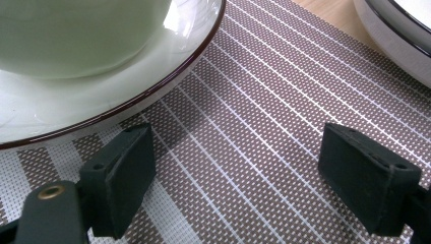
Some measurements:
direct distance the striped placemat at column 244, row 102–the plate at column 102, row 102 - 7.7 cm
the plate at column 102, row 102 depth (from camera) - 11.8 cm
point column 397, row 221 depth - 6.1 cm
